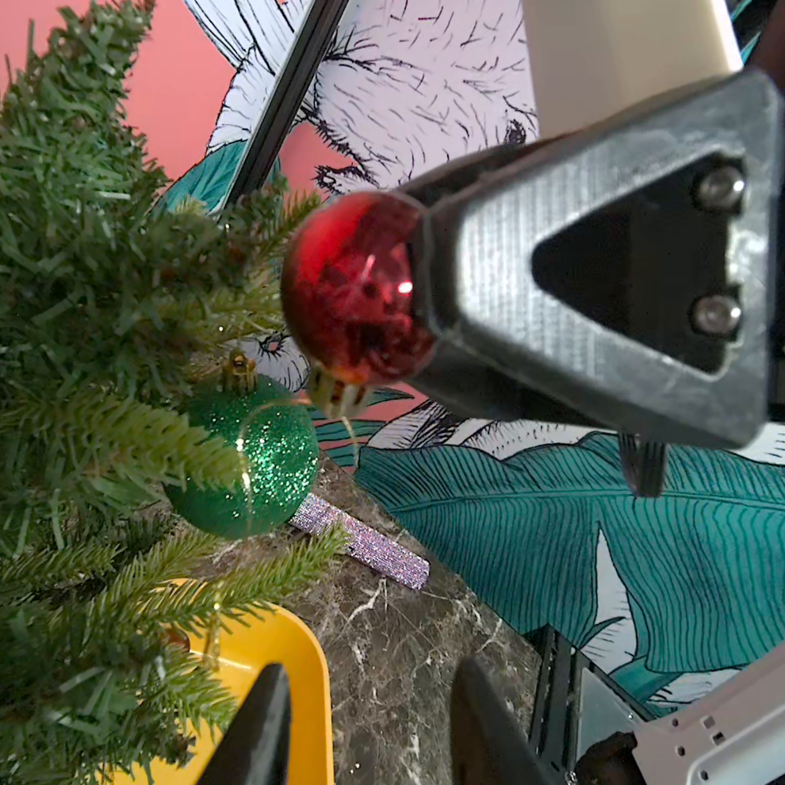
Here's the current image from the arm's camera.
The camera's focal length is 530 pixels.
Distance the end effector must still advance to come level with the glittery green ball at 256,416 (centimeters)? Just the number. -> 9.6
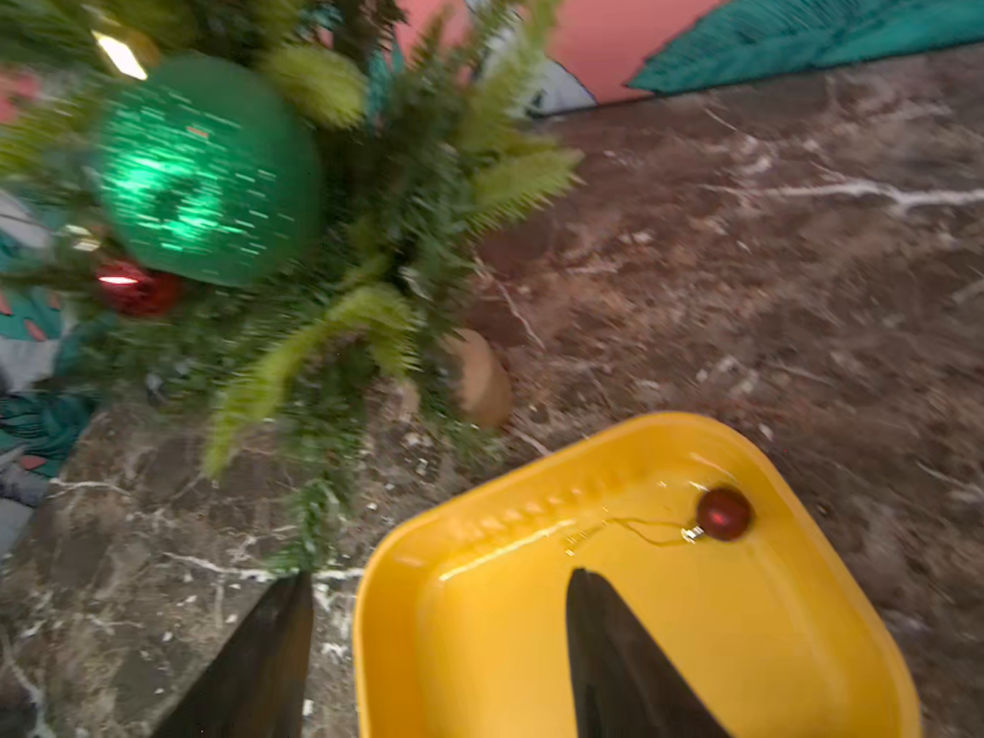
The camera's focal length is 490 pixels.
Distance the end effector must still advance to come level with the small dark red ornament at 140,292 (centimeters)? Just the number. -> 8.0
